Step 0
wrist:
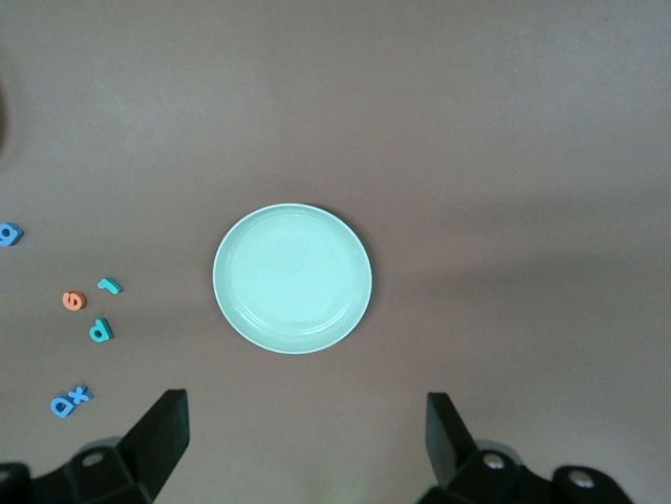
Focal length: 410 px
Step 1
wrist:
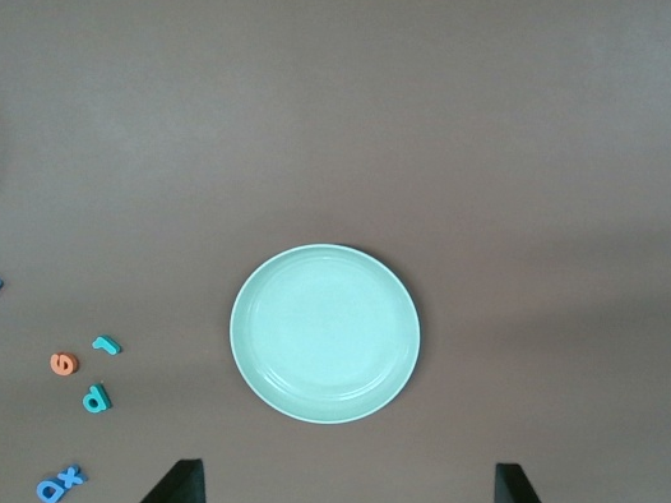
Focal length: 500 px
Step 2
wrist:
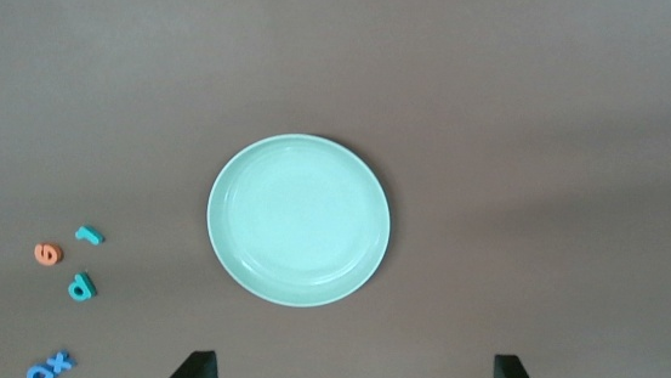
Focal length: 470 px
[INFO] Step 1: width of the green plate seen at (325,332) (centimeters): 20.0
